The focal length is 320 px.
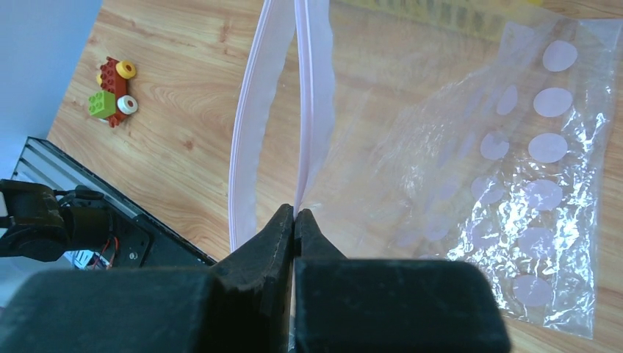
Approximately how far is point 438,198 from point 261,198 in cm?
19.9

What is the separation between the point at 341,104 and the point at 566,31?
0.710 feet

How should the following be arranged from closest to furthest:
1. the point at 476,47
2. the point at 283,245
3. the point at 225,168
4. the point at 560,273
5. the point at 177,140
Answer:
the point at 283,245, the point at 560,273, the point at 476,47, the point at 225,168, the point at 177,140

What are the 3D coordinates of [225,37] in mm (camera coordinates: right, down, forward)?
(-118, -195, 448)

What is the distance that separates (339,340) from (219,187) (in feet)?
1.318

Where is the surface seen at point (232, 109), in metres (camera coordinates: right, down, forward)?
(-0.102, -0.087, 0.423)

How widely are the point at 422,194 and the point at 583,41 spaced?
0.193 metres

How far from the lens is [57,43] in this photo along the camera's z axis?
58.6 centimetres

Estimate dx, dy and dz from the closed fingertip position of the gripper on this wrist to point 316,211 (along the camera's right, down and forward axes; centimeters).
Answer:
(1.5, 2.3, 20.4)

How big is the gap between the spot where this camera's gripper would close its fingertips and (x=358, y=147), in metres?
0.211

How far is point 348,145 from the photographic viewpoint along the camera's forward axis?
350mm

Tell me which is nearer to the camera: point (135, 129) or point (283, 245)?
point (283, 245)

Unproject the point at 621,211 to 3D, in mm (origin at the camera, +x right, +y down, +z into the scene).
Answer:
(251, 29, 250)

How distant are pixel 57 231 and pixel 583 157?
1.832 ft

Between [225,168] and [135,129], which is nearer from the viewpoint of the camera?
[225,168]

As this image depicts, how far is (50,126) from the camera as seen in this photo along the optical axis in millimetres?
634

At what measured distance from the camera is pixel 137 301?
0.103 ft

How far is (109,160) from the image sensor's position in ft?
1.672

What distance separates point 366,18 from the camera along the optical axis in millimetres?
364

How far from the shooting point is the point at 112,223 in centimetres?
46.3

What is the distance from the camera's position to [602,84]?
267mm

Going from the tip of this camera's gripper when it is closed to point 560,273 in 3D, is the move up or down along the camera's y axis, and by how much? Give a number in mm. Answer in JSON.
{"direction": "down", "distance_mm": 64}

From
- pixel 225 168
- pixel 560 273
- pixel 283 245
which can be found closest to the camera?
pixel 283 245

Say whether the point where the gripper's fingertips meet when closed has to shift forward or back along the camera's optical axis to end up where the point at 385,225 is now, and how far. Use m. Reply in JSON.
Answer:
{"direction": "forward", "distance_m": 0.172}

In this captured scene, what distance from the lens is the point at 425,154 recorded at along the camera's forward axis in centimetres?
31.6

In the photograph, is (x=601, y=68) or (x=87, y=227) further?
(x=87, y=227)

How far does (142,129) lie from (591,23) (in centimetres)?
55.6
